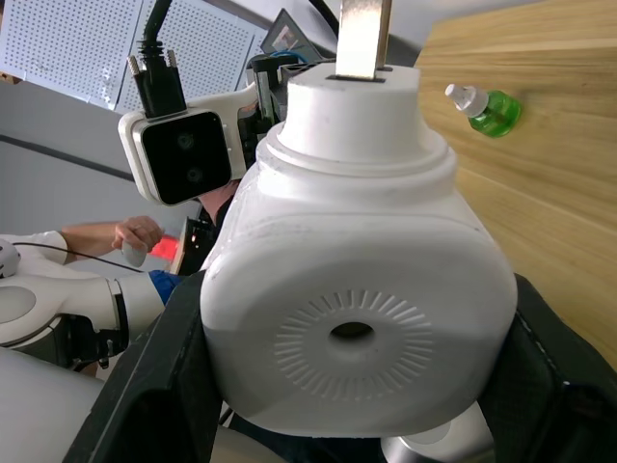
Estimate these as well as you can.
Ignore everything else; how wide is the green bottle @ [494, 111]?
Close to 3.8cm.
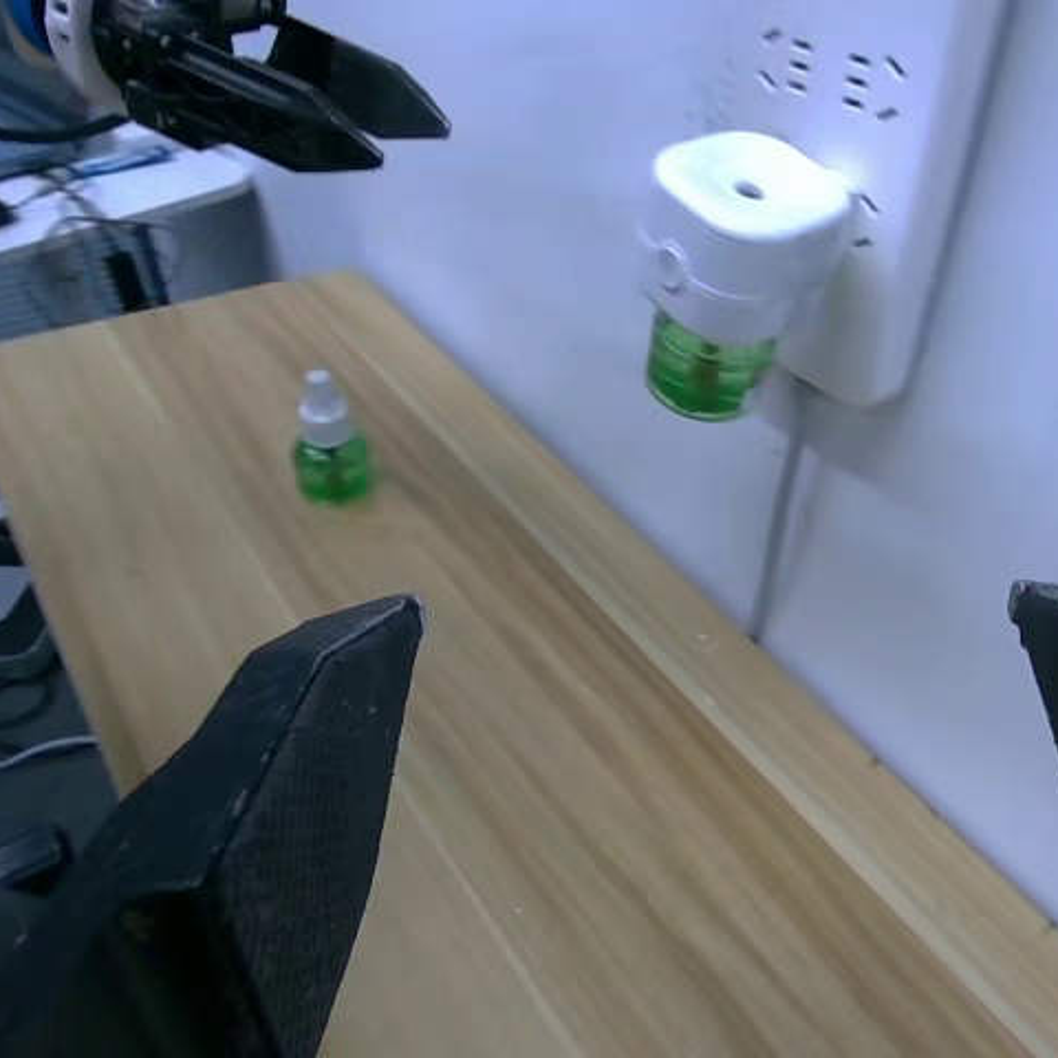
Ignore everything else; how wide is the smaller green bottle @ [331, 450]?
Close to 3.3cm.
